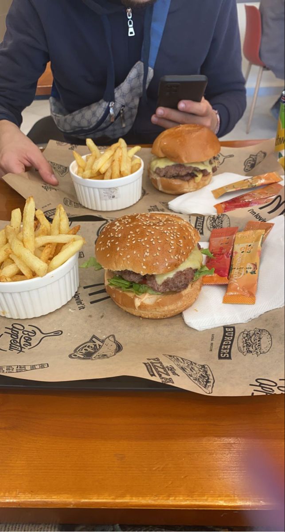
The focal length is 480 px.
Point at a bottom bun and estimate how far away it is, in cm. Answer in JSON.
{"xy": [154, 300], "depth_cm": 49.5}
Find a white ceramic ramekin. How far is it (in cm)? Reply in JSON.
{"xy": [108, 189], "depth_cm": 67.2}
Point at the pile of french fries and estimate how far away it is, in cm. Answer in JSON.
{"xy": [108, 162], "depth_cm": 65.6}
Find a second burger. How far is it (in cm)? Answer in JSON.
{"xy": [151, 264], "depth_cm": 48.9}
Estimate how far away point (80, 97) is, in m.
0.802
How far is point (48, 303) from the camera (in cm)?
50.5
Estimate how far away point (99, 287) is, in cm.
55.7
